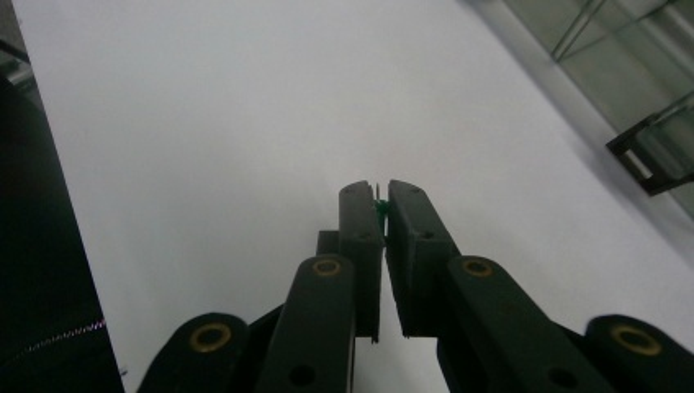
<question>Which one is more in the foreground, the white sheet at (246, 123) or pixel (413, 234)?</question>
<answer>Weighing the white sheet at (246, 123) against pixel (413, 234) for camera distance, the nearer is pixel (413, 234).</answer>
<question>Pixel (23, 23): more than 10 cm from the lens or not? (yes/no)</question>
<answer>yes</answer>
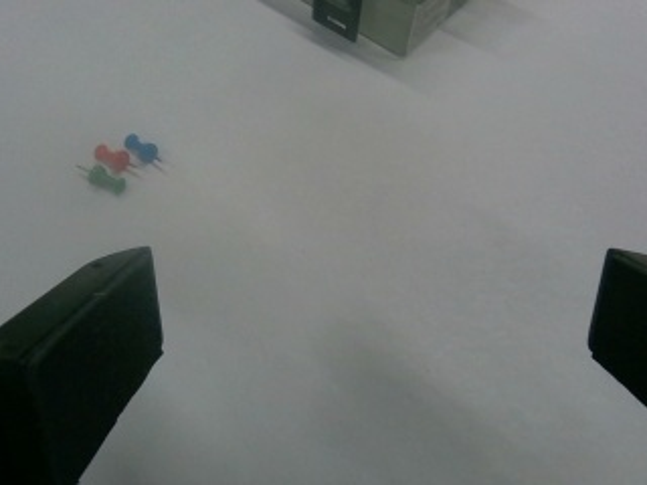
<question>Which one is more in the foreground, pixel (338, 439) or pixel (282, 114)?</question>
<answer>Weighing pixel (338, 439) against pixel (282, 114) for camera distance, the nearer is pixel (338, 439).</answer>
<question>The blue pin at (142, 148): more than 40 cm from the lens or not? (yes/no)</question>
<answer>no</answer>
